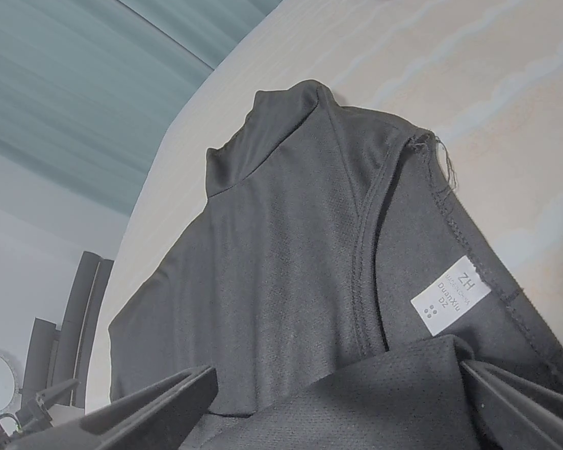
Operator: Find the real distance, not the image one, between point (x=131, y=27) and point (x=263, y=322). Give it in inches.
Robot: About 70.7 inches.
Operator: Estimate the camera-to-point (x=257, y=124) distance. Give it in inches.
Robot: About 12.8 inches.
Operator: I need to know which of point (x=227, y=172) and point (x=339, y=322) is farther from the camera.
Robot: Point (x=227, y=172).
